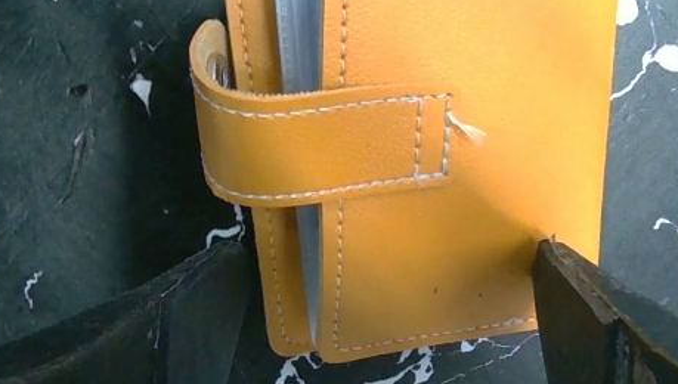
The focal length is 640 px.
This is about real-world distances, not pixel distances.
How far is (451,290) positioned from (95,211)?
8.2cm

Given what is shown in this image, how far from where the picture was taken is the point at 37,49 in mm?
142

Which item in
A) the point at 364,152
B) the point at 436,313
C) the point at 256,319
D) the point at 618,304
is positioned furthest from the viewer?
the point at 256,319

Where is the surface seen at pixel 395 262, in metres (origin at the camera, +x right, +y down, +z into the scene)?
(0.012, 0.015, 0.134)

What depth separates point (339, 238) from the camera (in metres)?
0.129

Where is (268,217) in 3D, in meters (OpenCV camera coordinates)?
(-0.014, 0.005, 0.139)

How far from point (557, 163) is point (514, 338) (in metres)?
0.057

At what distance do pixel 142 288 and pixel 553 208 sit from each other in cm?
8.6

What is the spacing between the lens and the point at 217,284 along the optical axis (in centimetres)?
13.2

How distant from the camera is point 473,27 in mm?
121

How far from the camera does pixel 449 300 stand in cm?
14.1

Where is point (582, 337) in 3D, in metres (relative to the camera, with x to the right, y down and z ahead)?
(0.040, 0.024, 0.101)

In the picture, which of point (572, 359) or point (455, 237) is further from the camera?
point (455, 237)

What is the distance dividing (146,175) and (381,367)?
2.98 inches

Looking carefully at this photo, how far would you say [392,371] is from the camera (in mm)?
169

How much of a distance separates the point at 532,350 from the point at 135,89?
0.392 ft

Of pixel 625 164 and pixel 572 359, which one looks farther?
pixel 625 164

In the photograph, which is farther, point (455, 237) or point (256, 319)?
point (256, 319)

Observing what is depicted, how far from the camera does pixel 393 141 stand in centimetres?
12.2

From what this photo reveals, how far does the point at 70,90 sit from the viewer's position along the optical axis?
0.145 meters

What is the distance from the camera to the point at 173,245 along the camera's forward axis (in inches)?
6.14

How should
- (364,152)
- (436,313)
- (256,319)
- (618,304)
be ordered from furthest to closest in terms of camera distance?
(256,319), (436,313), (364,152), (618,304)

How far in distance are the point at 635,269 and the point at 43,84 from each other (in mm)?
151
